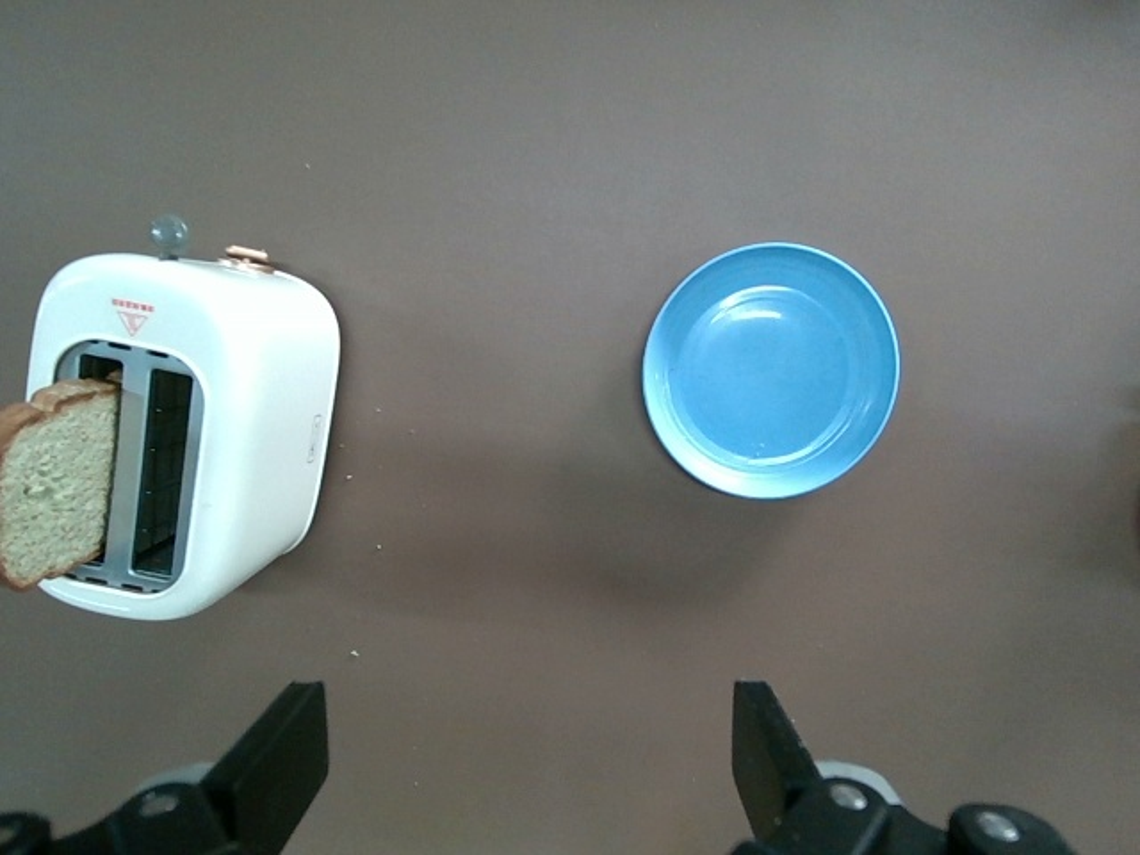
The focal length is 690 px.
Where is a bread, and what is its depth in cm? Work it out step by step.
Position in the image: (57, 437)
Edge pixels: (59, 382), (59, 574)
Span in the image = 574 - 382 = 192 px
Actual span ≈ 11.0 cm
Distance = focal length · actual span / span in the image = 690 · 11.0 / 192 = 39.5 cm
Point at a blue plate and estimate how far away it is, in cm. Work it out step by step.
Position in the image: (770, 373)
Edge pixels: (643, 371), (898, 371)
Span in the image = 898 - 643 = 255 px
Actual span ≈ 19.6 cm
Distance = focal length · actual span / span in the image = 690 · 19.6 / 255 = 53.0 cm
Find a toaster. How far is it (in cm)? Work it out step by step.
Position in the image: (219, 348)
Edge pixels: (178, 259), (195, 612)
Span in the image = √((195 - 178)² + (612 - 259)²) = 353 px
Actual span ≈ 21.4 cm
Distance = focal length · actual span / span in the image = 690 · 21.4 / 353 = 41.8 cm
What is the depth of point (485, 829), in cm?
63.0
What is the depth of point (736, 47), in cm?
51.8
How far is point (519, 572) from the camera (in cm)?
58.8
